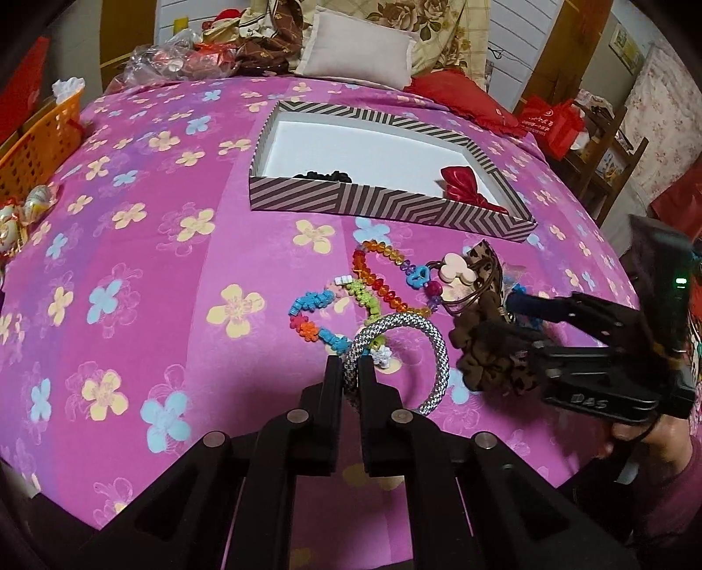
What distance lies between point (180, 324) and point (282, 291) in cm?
7.8

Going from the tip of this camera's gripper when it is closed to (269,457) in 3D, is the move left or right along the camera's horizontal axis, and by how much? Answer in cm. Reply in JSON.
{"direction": "left", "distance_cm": 2.1}

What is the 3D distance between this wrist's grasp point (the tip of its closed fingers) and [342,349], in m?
0.042

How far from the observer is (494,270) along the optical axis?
21.0 centimetres

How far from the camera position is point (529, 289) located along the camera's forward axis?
25.2 centimetres

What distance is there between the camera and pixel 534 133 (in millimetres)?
877

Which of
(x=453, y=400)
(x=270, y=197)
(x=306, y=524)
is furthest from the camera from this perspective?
(x=270, y=197)

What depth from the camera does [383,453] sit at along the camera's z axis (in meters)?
0.067

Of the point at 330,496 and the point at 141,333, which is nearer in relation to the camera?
the point at 330,496

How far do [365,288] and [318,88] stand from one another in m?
0.538

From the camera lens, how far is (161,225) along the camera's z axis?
19.6 centimetres

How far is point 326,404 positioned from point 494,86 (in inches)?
58.92

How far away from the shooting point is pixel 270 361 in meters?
0.159

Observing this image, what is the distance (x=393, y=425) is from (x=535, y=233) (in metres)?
0.386

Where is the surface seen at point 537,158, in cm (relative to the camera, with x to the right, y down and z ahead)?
(59.1, -43.1, 62.6)

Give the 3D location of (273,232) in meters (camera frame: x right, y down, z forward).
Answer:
(-0.065, -0.053, 0.217)

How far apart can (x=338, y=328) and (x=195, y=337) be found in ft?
0.321

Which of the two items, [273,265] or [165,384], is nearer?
[165,384]

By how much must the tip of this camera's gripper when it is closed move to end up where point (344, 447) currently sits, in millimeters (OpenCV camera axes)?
(-4, 54, 9)

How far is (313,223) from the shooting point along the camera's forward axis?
231mm

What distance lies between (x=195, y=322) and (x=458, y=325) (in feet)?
0.631

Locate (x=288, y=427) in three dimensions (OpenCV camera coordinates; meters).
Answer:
(-0.019, 0.040, 0.072)

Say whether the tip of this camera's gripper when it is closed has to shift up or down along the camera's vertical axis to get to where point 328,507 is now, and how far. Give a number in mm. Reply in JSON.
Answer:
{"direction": "down", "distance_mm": 85}

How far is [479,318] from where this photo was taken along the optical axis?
190mm

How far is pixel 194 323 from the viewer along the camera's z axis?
0.523 ft

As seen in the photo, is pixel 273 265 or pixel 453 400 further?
pixel 273 265

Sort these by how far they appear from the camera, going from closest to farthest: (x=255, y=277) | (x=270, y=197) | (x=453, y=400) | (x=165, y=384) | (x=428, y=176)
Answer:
(x=165, y=384) < (x=453, y=400) < (x=255, y=277) < (x=270, y=197) < (x=428, y=176)
